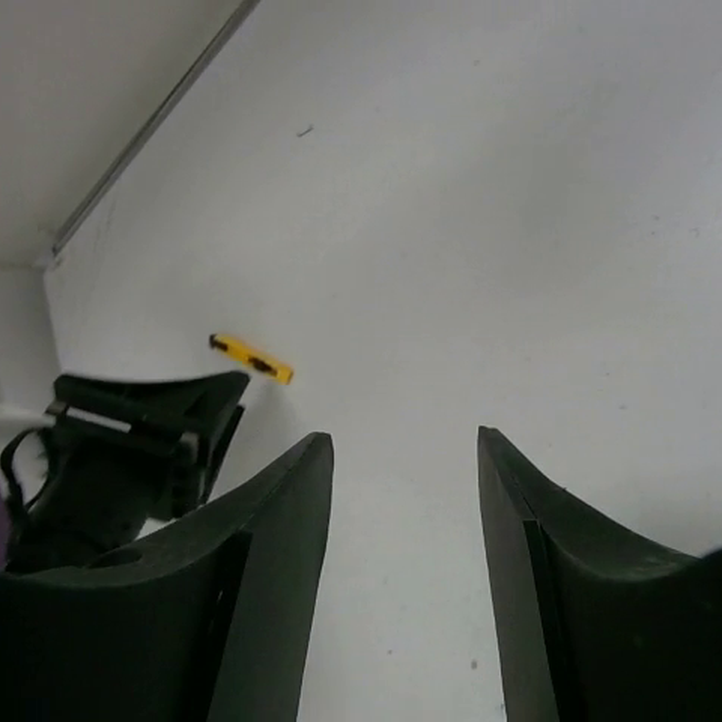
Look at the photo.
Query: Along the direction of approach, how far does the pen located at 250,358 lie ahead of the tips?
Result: 22.5 cm
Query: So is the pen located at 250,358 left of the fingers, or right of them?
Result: left
